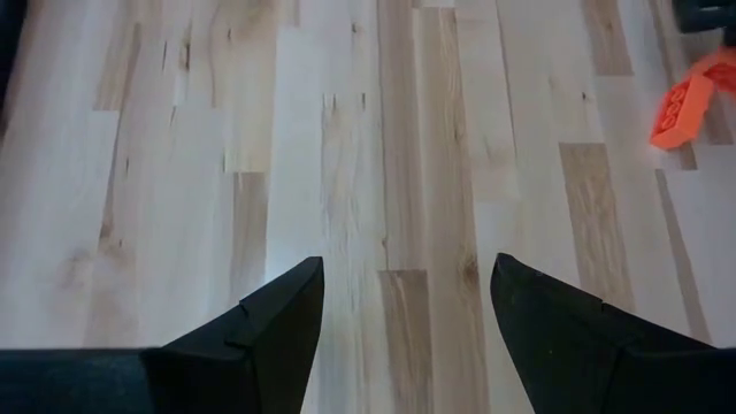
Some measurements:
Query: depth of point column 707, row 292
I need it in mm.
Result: 317 millimetres.
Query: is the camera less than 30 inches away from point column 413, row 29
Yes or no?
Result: Yes.
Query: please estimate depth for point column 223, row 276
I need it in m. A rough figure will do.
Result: 0.29 metres.
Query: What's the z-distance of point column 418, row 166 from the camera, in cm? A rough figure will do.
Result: 33 centimetres.
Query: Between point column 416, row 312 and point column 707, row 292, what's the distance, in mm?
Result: 254 millimetres.
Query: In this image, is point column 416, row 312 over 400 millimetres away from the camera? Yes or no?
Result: No.
